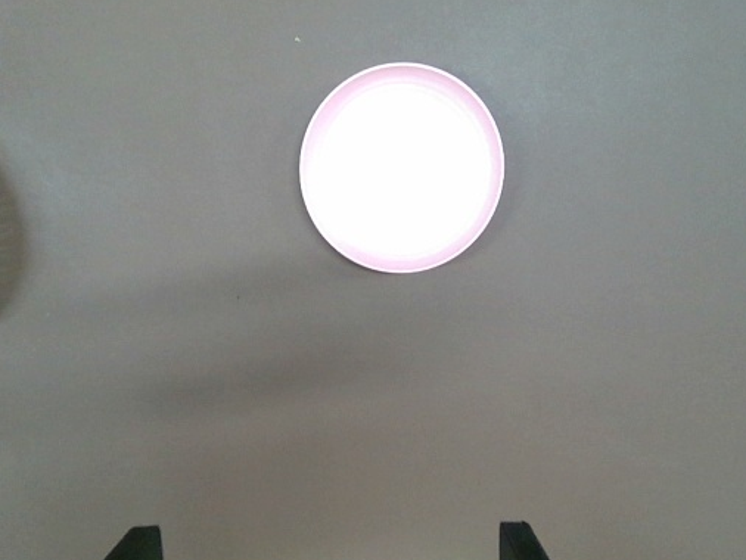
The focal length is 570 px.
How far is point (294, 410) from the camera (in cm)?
64.4
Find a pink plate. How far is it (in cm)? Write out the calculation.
Pixel: (404, 168)
Edges: (401, 62), (401, 273)
Size in pixels = 273 - 62 = 211 px
Actual size ≈ 20.0 cm
Depth = focal length * actual size / size in pixels = 570 * 20.0 / 211 = 54.0 cm
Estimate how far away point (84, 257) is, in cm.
60.5
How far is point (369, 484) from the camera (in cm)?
66.6
